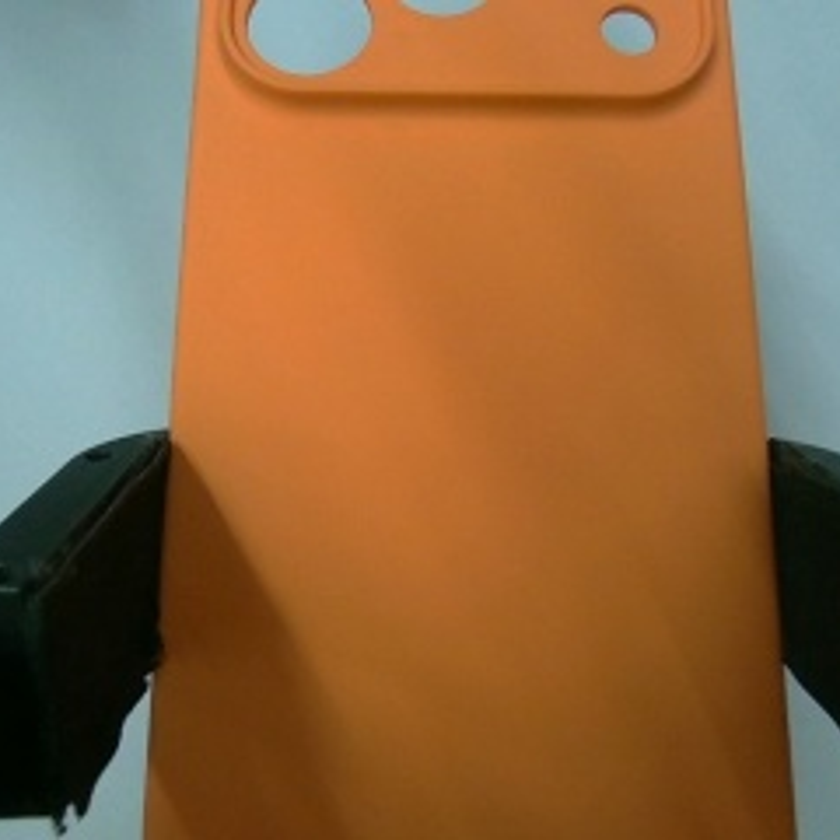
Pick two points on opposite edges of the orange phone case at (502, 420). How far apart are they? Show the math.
Real size ≈ 6.4 cm
Edges: (173, 420), (761, 420)
Apparent size = 761 − 173 = 588 px
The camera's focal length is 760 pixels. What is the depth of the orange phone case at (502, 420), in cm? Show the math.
Depth = focal length × real size ÷ apparent size = 760 × 6.4 ÷ 588 = 8.3 cm
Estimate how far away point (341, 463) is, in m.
0.081
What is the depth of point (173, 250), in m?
0.187
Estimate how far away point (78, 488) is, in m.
0.074
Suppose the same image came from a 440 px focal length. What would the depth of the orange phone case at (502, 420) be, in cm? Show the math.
Depth = focal length × real size ÷ apparent size = 440 × 6.4 ÷ 588 = 4.8 cm
